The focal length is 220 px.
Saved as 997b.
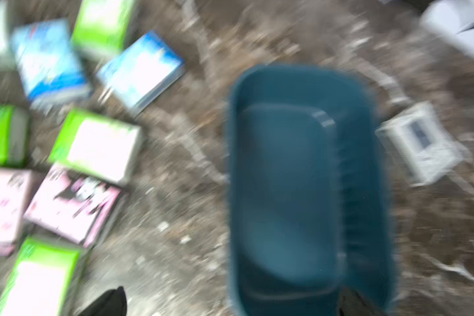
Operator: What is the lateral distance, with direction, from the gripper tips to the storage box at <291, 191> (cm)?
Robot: 7.6 centimetres right
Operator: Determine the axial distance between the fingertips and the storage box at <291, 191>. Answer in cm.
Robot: 17.2 centimetres
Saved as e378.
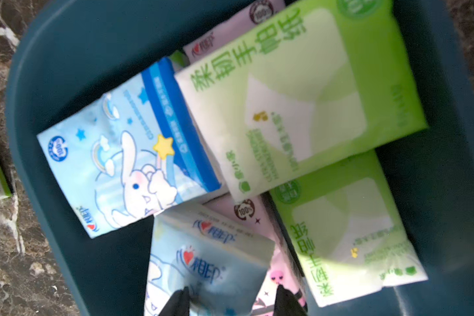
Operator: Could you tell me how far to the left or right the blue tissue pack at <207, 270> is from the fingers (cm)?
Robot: 0.9 centimetres left
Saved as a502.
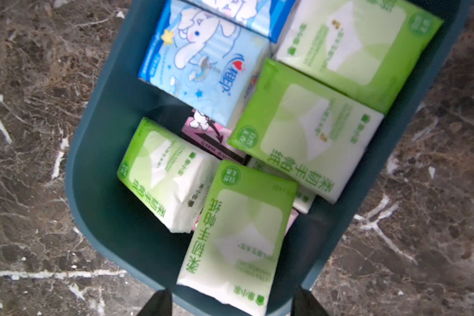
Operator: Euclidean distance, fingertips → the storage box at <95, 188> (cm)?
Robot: 11.4 centimetres
